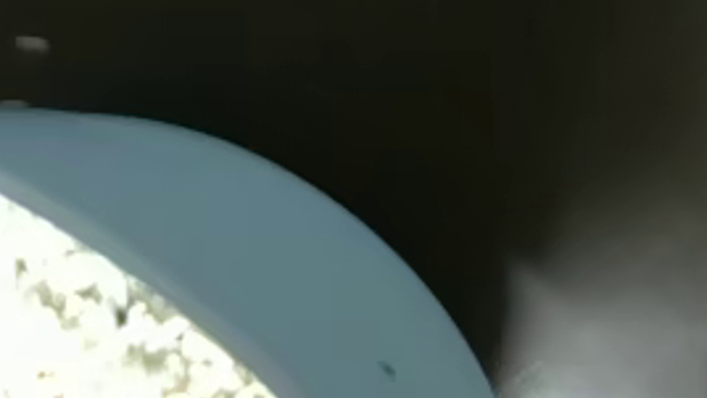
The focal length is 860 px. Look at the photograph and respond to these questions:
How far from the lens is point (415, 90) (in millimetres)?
119

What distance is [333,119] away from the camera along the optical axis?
0.400 ft

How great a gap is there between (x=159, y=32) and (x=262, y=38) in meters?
0.014

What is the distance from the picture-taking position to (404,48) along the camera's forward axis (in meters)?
0.118

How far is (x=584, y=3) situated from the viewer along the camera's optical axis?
112mm

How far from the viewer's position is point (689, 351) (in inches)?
4.77

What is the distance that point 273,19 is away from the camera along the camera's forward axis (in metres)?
0.120

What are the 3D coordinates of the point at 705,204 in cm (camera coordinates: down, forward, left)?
(0.0, 11.5, -5.0)

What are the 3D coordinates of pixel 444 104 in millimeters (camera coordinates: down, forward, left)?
(-13, 119, -13)

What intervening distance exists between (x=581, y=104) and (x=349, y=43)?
0.106 ft

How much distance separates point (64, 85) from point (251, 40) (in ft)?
0.089

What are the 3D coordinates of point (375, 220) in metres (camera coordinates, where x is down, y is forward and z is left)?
(0.003, 0.124, -0.004)

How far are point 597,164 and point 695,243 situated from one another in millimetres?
19

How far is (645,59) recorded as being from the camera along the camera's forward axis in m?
0.112

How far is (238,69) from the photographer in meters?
0.123

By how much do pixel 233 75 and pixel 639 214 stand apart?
0.059 metres

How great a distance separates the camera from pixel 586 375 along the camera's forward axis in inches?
4.93

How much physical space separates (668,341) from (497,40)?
51 millimetres
